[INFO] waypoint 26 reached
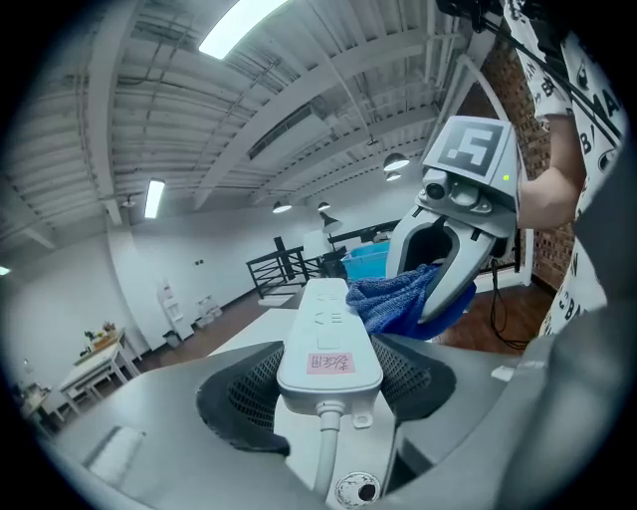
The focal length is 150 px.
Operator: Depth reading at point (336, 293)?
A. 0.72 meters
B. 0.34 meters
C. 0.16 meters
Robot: C
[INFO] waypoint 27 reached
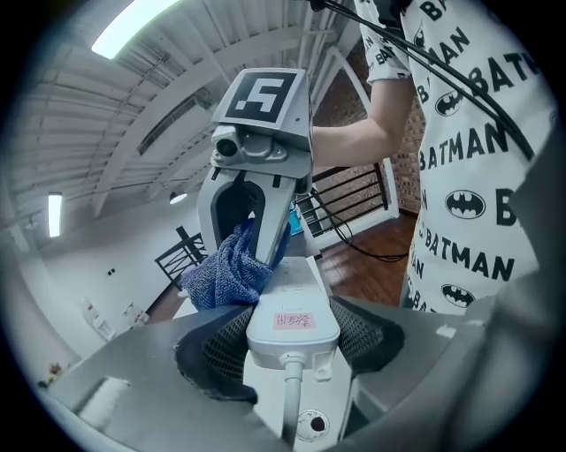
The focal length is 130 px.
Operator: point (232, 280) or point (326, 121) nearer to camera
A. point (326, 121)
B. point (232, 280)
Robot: B
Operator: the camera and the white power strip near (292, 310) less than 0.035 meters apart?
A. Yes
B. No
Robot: B
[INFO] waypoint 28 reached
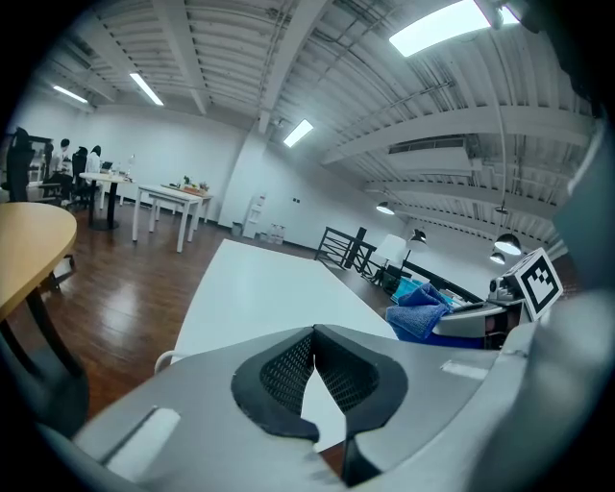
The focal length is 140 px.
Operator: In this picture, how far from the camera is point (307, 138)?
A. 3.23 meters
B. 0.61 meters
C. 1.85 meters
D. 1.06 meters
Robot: A
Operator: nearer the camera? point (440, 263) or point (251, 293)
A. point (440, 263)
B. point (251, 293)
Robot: B
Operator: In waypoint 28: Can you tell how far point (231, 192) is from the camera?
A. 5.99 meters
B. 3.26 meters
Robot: B
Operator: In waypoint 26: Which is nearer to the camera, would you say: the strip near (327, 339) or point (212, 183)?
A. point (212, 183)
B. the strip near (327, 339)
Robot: B
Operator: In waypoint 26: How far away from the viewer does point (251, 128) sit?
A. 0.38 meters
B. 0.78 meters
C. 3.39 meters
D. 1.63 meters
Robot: D
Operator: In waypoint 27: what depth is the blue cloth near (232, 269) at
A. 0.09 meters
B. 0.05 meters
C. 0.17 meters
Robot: A
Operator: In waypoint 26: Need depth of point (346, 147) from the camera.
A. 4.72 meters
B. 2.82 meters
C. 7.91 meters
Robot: B
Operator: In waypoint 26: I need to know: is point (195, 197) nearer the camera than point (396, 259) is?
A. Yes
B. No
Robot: B
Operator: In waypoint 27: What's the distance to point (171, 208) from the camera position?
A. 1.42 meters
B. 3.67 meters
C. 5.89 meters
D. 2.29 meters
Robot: B
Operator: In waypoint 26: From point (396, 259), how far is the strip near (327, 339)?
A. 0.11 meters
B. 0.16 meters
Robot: A
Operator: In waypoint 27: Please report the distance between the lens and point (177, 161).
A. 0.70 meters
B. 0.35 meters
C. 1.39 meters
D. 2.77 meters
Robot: D
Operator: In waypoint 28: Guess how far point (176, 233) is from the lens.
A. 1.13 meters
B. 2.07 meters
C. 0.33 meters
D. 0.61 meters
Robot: B
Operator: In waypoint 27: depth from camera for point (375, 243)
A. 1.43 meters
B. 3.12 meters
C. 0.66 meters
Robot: A
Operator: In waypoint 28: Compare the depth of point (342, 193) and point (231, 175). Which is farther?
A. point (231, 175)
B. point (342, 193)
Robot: B
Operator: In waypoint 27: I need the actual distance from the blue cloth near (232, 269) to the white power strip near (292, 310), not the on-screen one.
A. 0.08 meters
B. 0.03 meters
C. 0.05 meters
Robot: C
